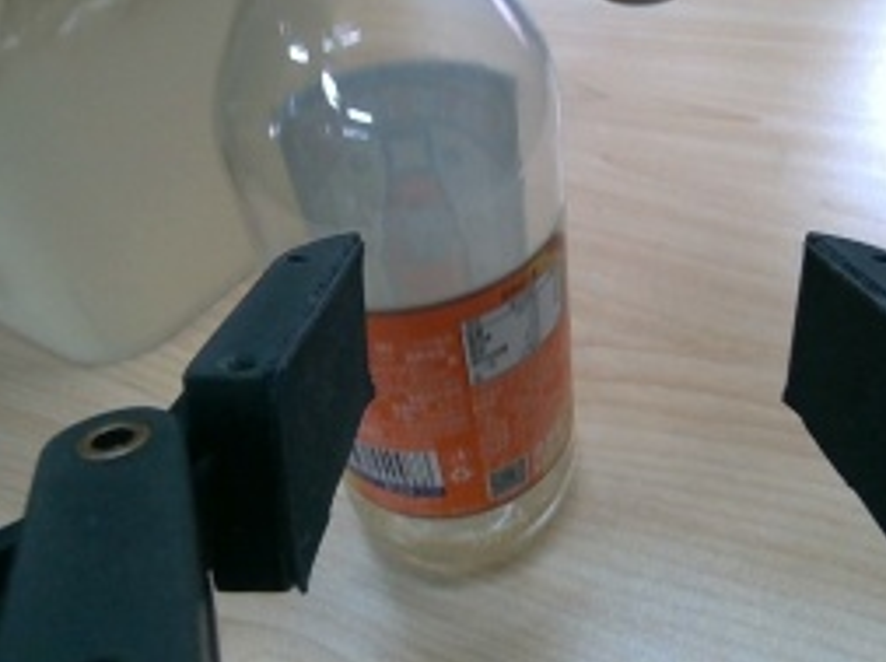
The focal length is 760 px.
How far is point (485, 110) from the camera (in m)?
0.12
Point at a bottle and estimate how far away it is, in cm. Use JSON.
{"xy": [386, 113], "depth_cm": 11.6}
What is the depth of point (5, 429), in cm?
23.9
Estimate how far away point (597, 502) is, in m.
0.20
